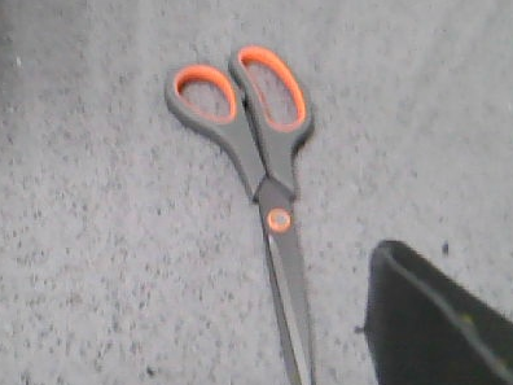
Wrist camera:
Measure the gap from the fingertips to the scissors @ <263, 182>.
Answer:
approximately 20.1 centimetres
